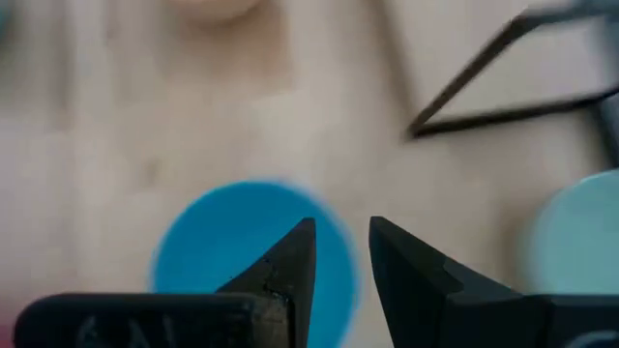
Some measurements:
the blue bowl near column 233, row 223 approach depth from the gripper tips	5.4 inches
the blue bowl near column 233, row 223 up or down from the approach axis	Down
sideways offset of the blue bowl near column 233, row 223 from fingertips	Left: 3.0 inches
